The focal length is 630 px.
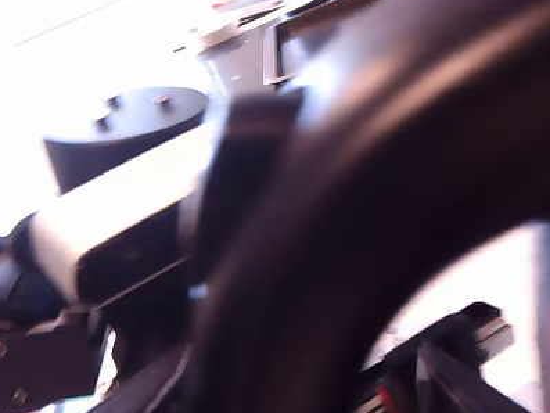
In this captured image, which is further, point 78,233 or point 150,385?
point 78,233

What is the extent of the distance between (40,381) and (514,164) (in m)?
0.211

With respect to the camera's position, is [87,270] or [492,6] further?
[87,270]

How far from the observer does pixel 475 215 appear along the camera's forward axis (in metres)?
0.079

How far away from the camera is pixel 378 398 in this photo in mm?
192

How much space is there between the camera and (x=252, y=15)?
1.202 m

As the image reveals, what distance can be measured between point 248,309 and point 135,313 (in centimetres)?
14.1

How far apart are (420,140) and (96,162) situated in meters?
0.138

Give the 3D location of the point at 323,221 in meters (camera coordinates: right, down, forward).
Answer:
(0.006, 0.002, 0.080)

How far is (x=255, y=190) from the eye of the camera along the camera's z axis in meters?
0.085

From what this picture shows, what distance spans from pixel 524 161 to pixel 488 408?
4.4 centimetres

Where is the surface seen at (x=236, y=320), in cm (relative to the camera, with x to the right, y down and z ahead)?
(-0.5, 1.6, 8.7)

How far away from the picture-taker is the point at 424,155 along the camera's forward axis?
0.076 meters

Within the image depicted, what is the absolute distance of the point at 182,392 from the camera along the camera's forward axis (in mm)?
114

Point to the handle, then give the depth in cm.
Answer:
(398,173), 7.7 cm

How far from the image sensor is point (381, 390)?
18.9cm

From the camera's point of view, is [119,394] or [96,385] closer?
[119,394]

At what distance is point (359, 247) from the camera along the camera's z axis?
0.264ft
